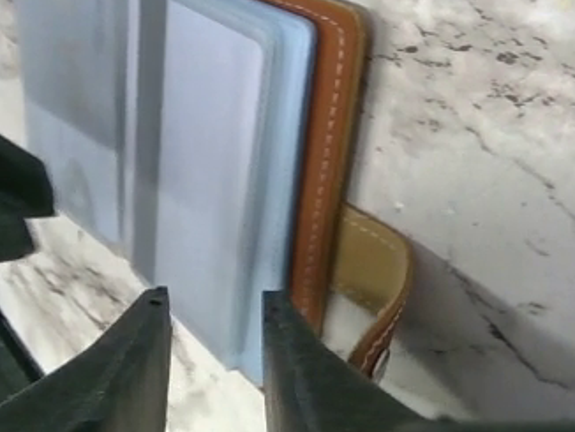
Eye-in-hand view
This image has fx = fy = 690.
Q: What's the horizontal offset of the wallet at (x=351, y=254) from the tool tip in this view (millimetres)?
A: I'd say 29 mm to the right.
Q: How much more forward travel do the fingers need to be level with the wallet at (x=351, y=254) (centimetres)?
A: Close to 0.8 cm.
